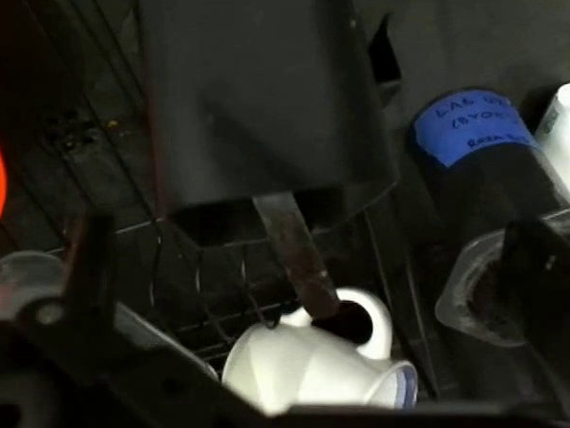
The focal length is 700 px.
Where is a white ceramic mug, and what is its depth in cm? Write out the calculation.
Position in the image: (292, 366)
Edges: (228, 355), (391, 347)
Apparent size = √((391 - 228)² + (355 - 347)²) = 163 px
True size ≈ 10.0 cm
Depth = focal length × true size / apparent size = 700 × 10.0 / 163 = 42.9 cm
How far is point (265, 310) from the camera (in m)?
0.46
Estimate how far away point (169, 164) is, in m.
0.16
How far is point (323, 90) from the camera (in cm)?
15.2
